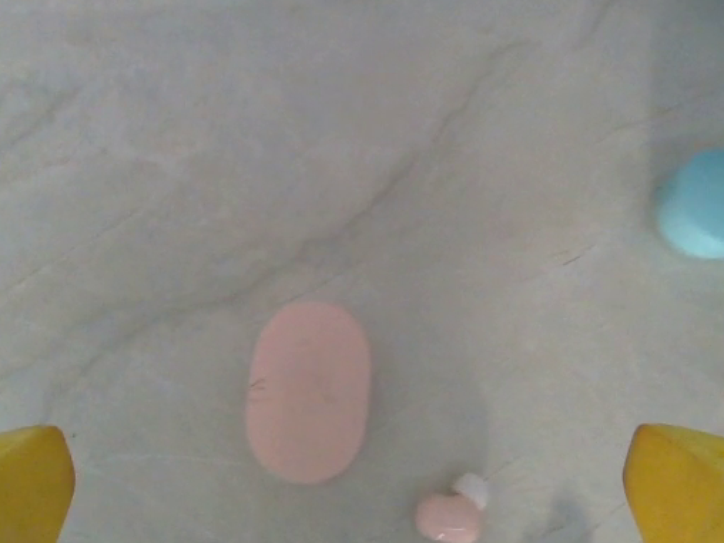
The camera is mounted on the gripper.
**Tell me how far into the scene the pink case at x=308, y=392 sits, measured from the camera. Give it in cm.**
It's 18.6 centimeters away.

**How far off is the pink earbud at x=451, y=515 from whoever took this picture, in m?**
0.190 meters or so.

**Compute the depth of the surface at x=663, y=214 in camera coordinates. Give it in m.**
Somewhere near 0.222 meters.

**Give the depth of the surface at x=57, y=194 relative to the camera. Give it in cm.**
Its depth is about 23.0 centimeters.

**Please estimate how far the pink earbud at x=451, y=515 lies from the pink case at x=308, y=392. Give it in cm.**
Straight line: 6.3 centimeters.

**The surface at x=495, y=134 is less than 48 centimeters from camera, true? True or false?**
true

